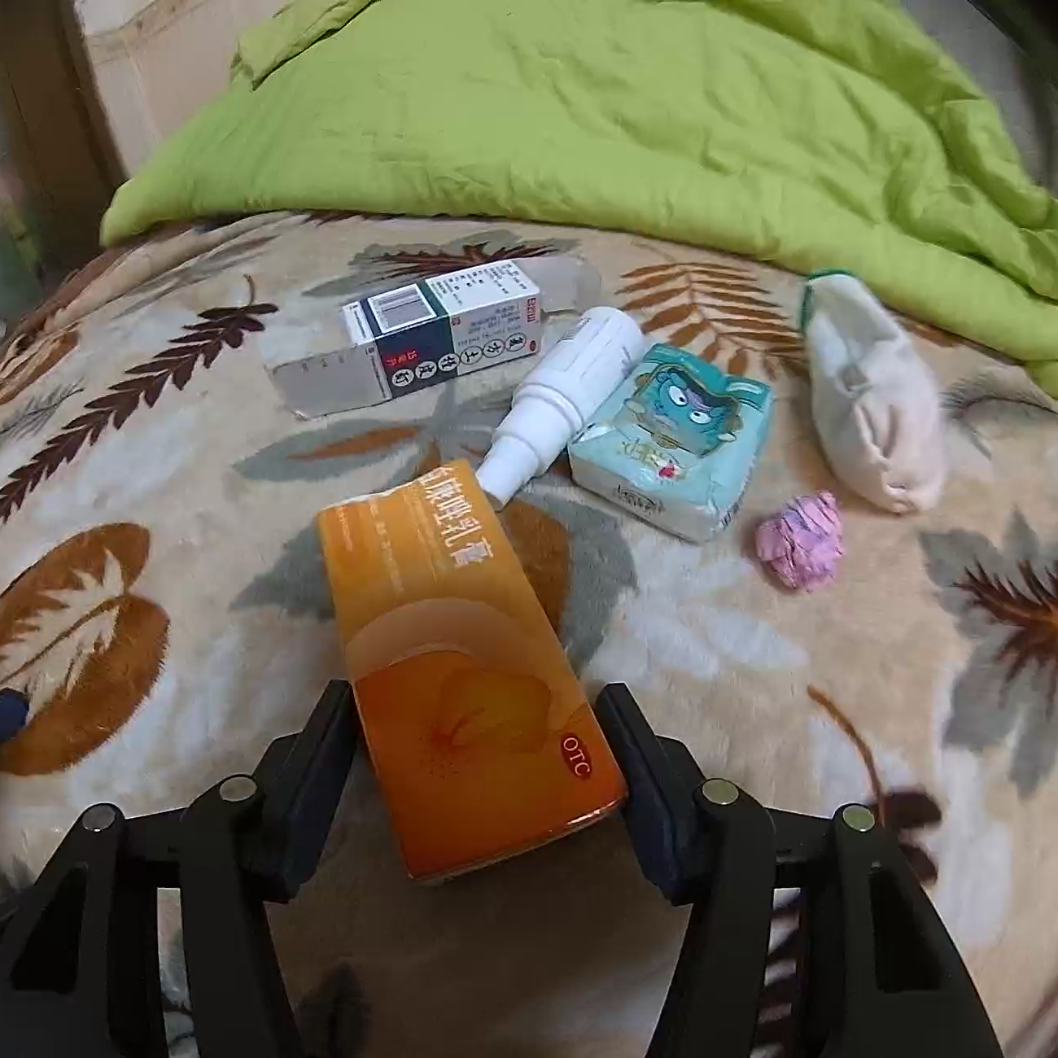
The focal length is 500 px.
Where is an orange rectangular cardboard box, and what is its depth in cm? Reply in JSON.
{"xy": [459, 651], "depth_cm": 10.4}
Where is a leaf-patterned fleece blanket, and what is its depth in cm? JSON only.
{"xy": [767, 675], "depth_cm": 11.9}
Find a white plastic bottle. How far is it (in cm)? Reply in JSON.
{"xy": [565, 400], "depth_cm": 15.8}
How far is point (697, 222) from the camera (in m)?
0.26
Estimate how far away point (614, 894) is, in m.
0.09
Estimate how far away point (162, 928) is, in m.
0.09
